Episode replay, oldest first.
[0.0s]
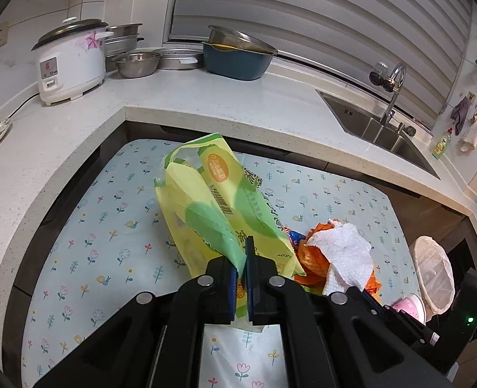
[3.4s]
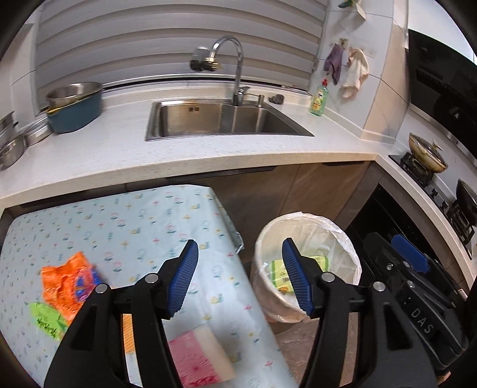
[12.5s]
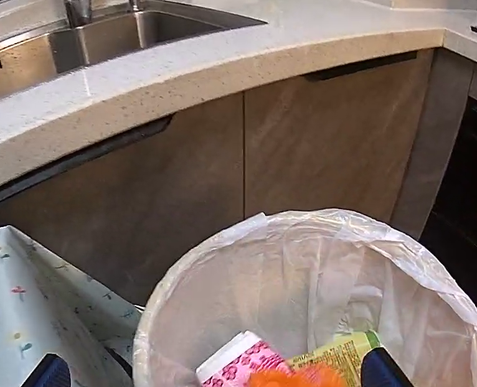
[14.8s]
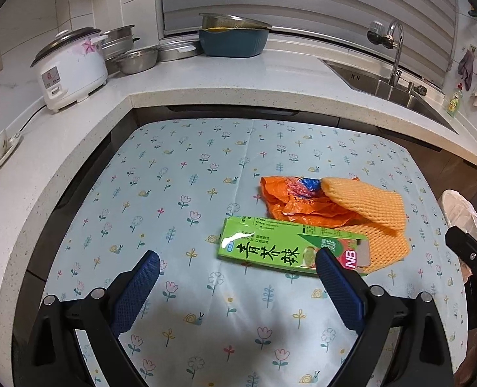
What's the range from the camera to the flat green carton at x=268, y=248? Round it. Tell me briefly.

20 cm, roughly.

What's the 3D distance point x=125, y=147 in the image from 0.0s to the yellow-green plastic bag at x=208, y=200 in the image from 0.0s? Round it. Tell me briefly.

It's about 38 cm.

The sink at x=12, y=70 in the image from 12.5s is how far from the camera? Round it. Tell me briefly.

Depth: 66 cm.

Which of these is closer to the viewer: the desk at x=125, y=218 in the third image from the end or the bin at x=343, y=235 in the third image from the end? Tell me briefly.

The desk is nearer the lens.

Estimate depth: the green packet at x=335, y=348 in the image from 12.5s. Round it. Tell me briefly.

Close to 31 cm.

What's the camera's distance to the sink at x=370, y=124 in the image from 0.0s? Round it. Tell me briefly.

Depth: 79 cm.

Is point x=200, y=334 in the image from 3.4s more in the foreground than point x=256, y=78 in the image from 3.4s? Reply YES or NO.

YES.

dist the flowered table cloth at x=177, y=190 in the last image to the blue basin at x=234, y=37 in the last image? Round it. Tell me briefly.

I'd say 56 cm.

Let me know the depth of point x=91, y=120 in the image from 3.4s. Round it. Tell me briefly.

51 cm, roughly.

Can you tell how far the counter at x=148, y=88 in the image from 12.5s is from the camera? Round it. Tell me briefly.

Looks like 36 cm.

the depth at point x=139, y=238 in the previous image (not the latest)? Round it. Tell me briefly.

Roughly 47 cm from the viewpoint.

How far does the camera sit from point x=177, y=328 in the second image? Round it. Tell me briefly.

Around 20 cm.

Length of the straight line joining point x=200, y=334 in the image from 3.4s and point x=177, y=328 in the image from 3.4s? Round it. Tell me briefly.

approx 5 cm

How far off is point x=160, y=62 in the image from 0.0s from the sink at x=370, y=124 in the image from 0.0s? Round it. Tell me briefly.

Estimated: 98 cm.

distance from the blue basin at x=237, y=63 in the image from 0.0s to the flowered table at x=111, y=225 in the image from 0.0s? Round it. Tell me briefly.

It comes to 59 cm.

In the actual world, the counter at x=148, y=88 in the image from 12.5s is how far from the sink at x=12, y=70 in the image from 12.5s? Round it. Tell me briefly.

51 cm or so.

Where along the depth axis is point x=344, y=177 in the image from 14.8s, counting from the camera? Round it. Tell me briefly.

Maybe 30 cm.

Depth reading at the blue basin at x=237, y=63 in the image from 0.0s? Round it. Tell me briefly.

56 cm from the camera.

